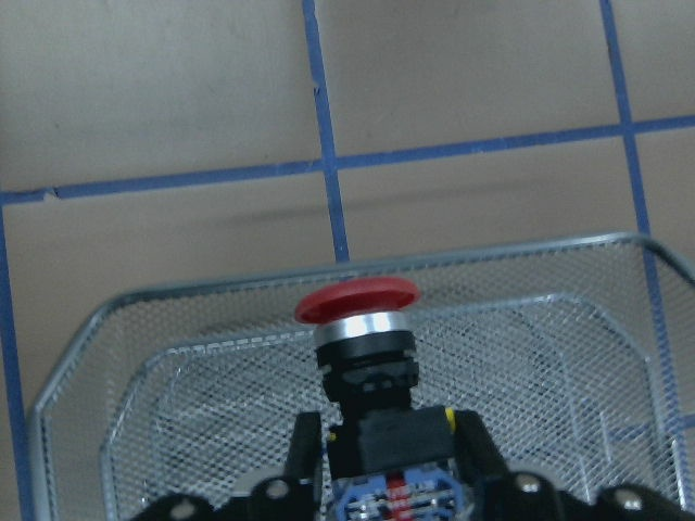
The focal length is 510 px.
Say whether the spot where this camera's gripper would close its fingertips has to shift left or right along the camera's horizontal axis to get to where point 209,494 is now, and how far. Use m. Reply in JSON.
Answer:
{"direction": "left", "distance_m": 0.107}

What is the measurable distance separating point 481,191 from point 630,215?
0.13 m

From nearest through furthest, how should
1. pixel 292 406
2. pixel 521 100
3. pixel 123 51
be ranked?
pixel 292 406 → pixel 123 51 → pixel 521 100

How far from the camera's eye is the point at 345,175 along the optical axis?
0.39 m

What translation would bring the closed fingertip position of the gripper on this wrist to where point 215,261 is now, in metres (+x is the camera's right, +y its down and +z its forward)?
(-0.112, -0.057, 0.216)

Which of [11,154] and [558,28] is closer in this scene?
[11,154]

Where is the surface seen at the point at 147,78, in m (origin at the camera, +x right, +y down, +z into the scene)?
(-0.152, -0.136, 0.378)

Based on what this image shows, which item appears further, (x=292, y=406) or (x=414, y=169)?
(x=414, y=169)

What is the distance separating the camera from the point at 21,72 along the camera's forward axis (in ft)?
1.21

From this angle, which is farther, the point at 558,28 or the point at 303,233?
the point at 558,28

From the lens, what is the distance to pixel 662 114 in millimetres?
416

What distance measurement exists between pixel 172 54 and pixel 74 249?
0.531ft

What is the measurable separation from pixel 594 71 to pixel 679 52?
3.11 inches

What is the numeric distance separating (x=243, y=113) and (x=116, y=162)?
0.328 feet

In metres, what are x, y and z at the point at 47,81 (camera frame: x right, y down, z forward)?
(-0.223, -0.132, 0.370)

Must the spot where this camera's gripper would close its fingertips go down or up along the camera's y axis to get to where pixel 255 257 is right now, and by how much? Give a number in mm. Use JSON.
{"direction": "up", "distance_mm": 60}

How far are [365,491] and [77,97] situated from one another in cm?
36.4

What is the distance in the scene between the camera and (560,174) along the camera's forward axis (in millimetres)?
406

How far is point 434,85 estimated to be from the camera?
0.40 metres

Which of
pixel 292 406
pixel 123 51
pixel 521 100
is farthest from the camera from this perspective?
pixel 521 100

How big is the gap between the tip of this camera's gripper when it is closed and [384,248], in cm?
24.1

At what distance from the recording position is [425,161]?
39.6 centimetres

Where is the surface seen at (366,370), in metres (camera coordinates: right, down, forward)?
(0.005, 0.032, 0.145)

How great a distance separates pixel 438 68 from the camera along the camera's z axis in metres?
0.40

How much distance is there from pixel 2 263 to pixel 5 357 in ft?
0.22

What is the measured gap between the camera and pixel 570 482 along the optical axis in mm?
346

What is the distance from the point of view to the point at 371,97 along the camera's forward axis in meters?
0.40
